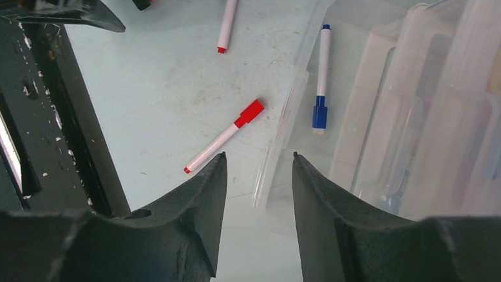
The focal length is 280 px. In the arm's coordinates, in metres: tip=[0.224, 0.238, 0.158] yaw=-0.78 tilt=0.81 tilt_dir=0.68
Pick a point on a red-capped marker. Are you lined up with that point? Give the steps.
Red-capped marker: at (255, 108)
Spot straight below the gripper: (245, 130)
Error right in the picture: about 0.009 m
Error up in the picture: about 0.025 m
Picture right, in the arm's axes = (cos(yaw), sin(yaw)) = (cos(-0.78), sin(-0.78)) = (0.711, -0.703)
Picture up, in the arm's axes = (-sin(yaw), cos(yaw)) = (0.703, 0.711)
Move = error right * picture right + error up * picture up = 0.009 * (0.711, -0.703) + 0.025 * (0.703, 0.711) = (0.024, 0.011) m
Target = tip + move = (0.224, 0.238) + (0.024, 0.011) = (0.248, 0.249) m
Distance to move = sqrt(0.024^2 + 0.011^2) = 0.026 m
Lined up (within 0.02 m)? 0.026 >= 0.02, so no
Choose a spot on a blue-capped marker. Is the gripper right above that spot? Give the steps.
Blue-capped marker: at (319, 109)
Spot straight below the gripper: (245, 130)
Error right in the picture: about 0.074 m
Error up in the picture: about 0.023 m
Picture right, in the arm's axes = (cos(yaw), sin(yaw)) = (cos(-0.78), sin(-0.78)) = (0.711, -0.703)
Picture up, in the arm's axes = (-sin(yaw), cos(yaw)) = (0.703, 0.711)
Move = error right * picture right + error up * picture up = 0.074 * (0.711, -0.703) + 0.023 * (0.703, 0.711) = (0.069, -0.036) m
Target = tip + move = (0.224, 0.238) + (0.069, -0.036) = (0.293, 0.202) m
Distance to move = sqrt(0.069^2 + (-0.036)^2) = 0.078 m
Lined up (within 0.02 m)? 0.078 >= 0.02, so no
